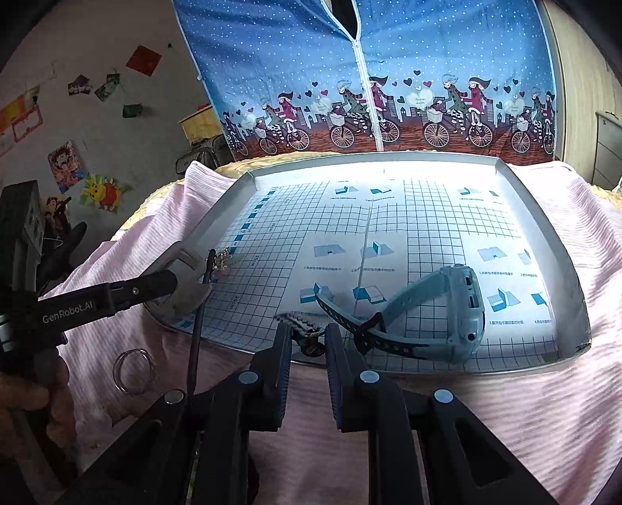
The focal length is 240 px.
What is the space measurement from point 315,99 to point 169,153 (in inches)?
68.28

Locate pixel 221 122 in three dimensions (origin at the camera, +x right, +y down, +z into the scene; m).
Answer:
(-0.446, -0.666, 1.052)

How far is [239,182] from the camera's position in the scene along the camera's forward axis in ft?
1.066

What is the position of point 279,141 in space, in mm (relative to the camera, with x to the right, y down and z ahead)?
(-136, -498, 1004)

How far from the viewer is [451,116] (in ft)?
2.119

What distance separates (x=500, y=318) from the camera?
0.124 metres

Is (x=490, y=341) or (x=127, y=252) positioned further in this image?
(x=127, y=252)

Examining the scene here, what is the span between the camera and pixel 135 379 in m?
0.149

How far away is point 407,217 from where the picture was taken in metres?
0.222

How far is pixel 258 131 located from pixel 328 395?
44.13 inches

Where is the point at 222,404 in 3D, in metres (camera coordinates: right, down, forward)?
(-0.026, 0.045, 0.059)

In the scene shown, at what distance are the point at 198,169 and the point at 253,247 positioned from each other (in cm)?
24.8

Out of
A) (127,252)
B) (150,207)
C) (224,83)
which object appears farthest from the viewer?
(224,83)

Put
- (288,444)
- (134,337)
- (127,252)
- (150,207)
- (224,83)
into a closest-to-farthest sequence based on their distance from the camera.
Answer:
(288,444), (134,337), (127,252), (150,207), (224,83)

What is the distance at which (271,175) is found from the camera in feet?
1.101

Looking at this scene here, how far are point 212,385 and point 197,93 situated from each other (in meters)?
2.761

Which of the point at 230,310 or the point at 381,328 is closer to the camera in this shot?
the point at 381,328

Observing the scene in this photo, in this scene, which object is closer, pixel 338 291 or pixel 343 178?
pixel 338 291

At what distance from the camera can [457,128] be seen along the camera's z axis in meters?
0.664

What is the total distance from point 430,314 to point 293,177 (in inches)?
10.06

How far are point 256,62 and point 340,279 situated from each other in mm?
1032

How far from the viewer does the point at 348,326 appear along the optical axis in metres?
0.142

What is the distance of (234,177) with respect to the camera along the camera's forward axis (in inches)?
16.44
